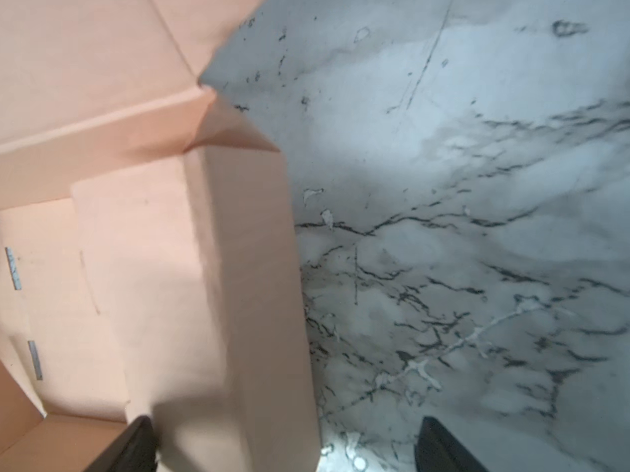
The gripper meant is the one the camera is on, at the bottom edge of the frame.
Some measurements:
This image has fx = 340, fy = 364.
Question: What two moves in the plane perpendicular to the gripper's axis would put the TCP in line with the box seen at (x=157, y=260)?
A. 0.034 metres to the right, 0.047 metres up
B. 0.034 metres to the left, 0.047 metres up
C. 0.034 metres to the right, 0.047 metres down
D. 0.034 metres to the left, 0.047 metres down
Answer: B

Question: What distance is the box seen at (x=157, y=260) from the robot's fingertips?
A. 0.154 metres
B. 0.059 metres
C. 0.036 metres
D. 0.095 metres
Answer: B

